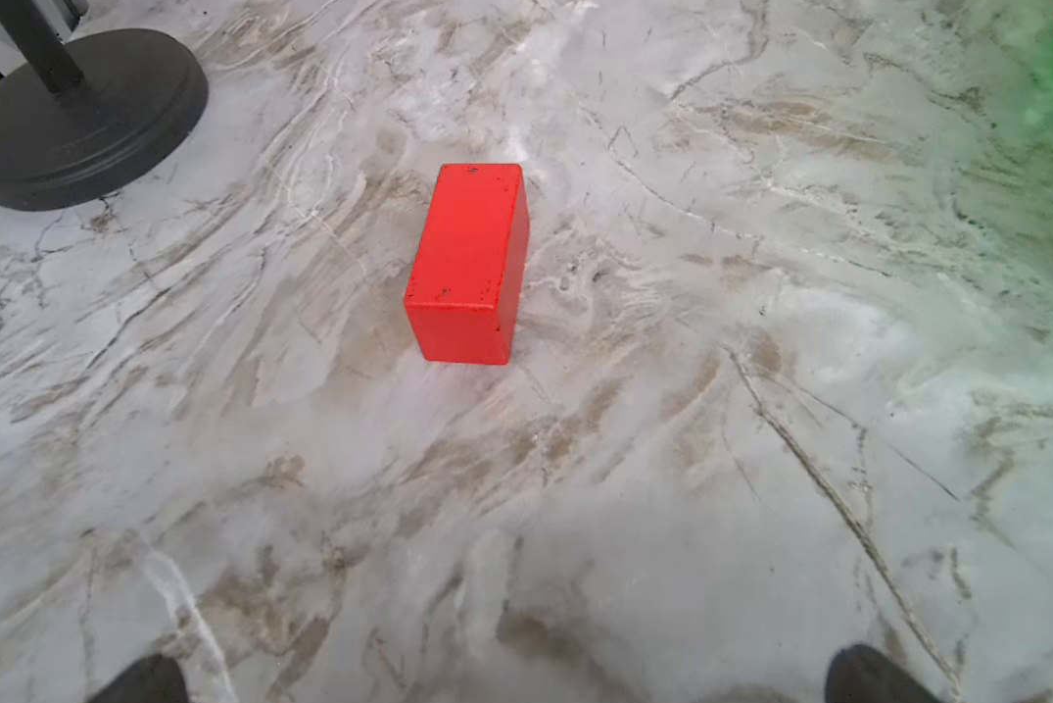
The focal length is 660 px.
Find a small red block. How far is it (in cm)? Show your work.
Position in the image: (473, 247)
Edges: (452, 362), (482, 164)
Size in pixels = sqrt((482 - 452)**2 + (362 - 164)**2) = 200 px
Real size ~ 6.2 cm
Distance = focal length * real size / size in pixels = 660 * 6.2 / 200 = 20.5 cm
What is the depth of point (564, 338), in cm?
21.1
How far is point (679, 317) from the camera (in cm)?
21.0
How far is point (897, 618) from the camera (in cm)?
15.3
